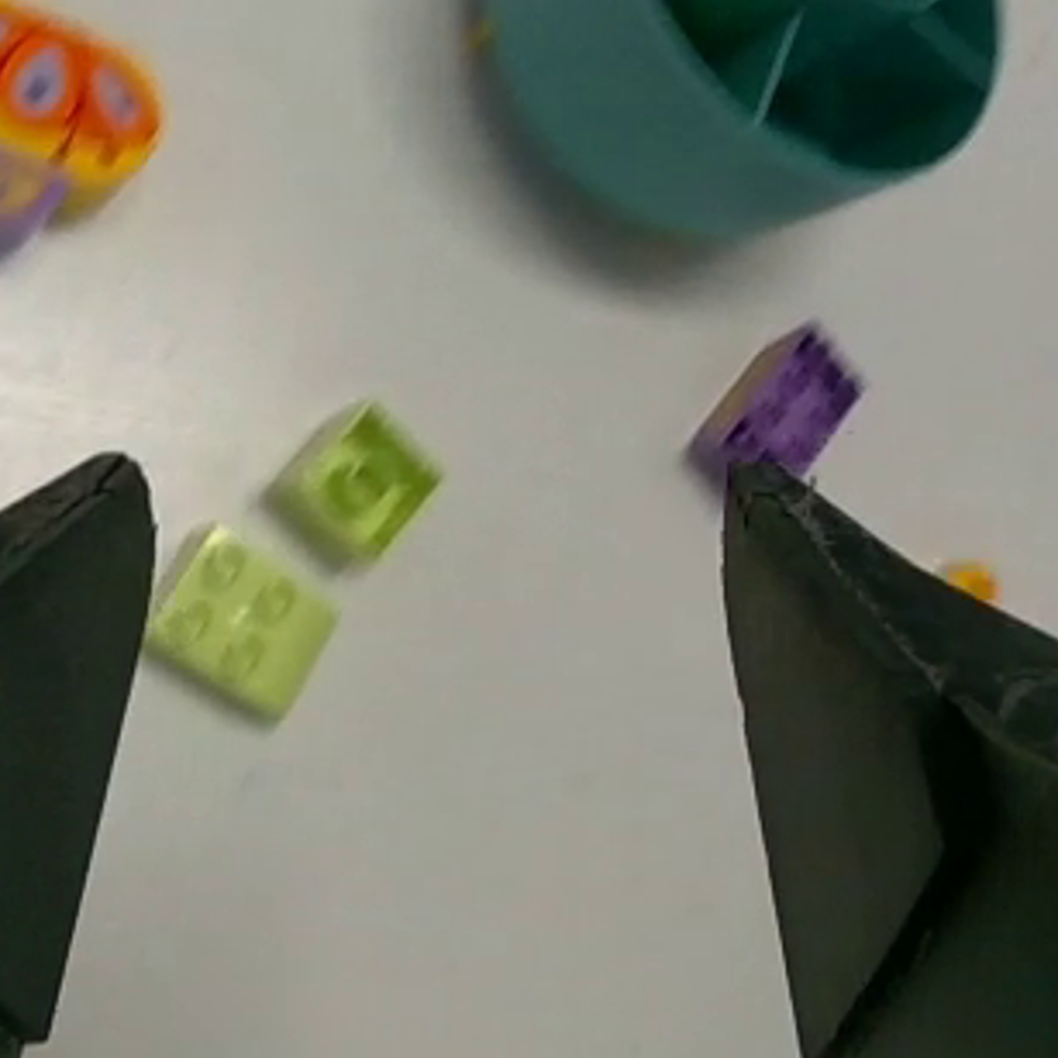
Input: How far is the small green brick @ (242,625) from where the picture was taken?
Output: 340 millimeters
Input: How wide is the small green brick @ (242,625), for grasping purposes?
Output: 42 millimeters
